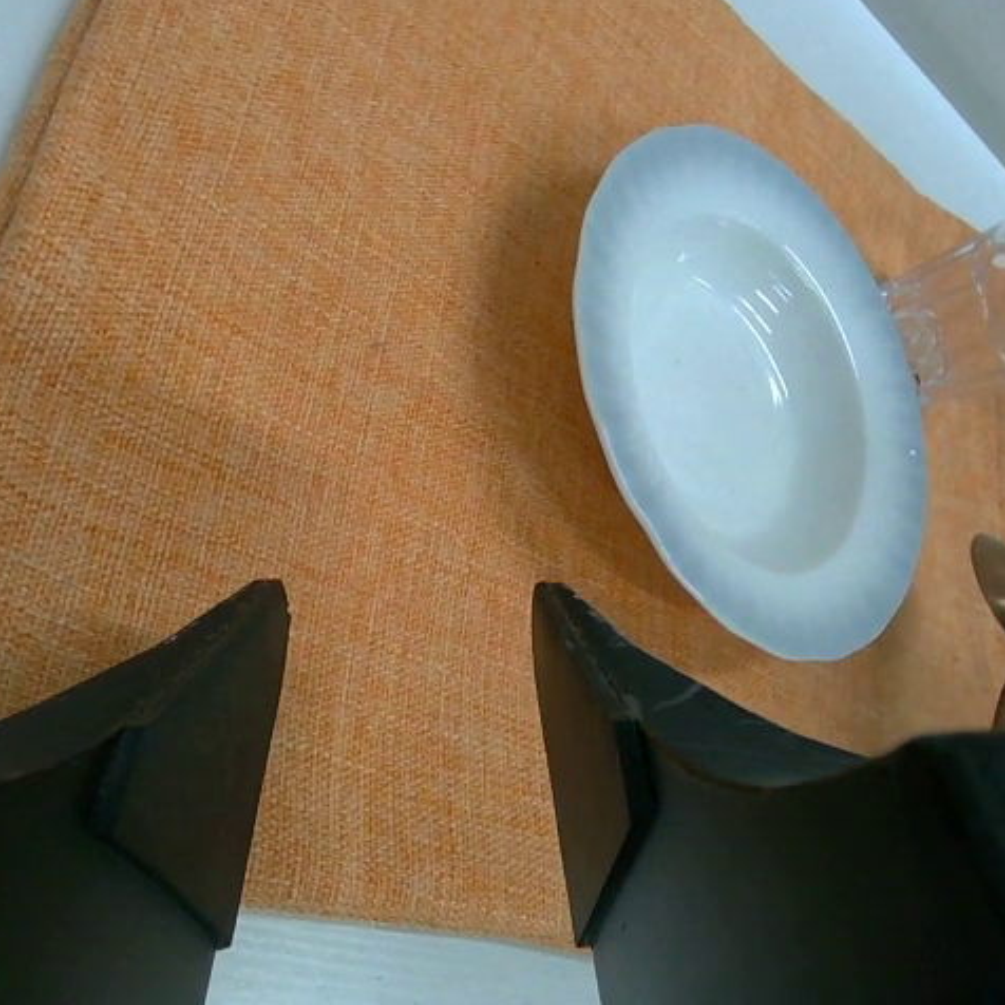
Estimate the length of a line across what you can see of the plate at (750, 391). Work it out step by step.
Real size ≈ 17.9 cm
Opposite edges: (659, 129), (842, 656)
Size in pixels = √((842 − 659)² + (656 − 129)²) = 558 px
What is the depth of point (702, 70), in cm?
33.8
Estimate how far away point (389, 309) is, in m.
0.229
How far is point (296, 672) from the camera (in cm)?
19.2
